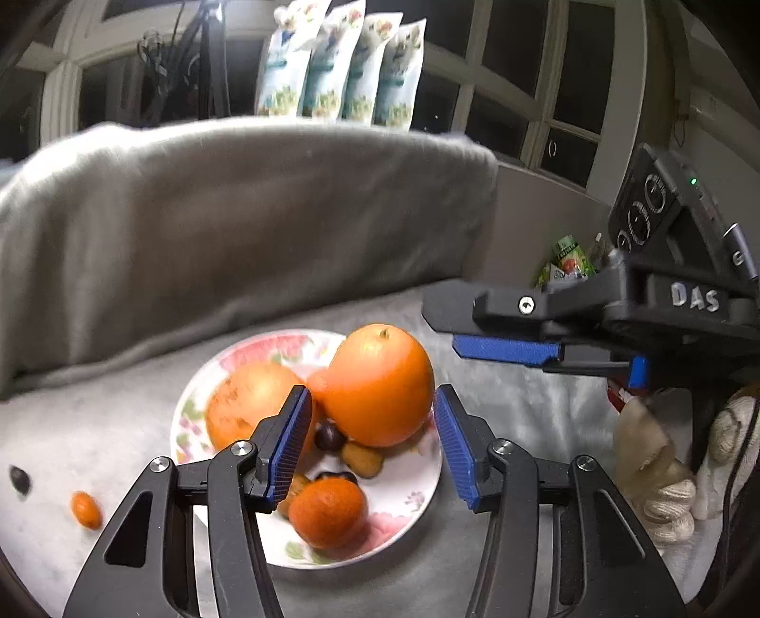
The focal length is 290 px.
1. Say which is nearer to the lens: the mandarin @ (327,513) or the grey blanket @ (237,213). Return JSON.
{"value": "mandarin"}
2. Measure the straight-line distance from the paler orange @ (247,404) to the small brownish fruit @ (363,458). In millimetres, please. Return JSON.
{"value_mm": 77}
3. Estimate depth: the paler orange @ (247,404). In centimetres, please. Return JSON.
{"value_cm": 14.1}
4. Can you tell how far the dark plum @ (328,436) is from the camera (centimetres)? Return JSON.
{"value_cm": 17.8}
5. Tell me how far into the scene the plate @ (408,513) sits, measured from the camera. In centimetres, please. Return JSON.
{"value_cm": 13.6}
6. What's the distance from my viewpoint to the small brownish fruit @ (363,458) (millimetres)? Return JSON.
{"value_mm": 166}
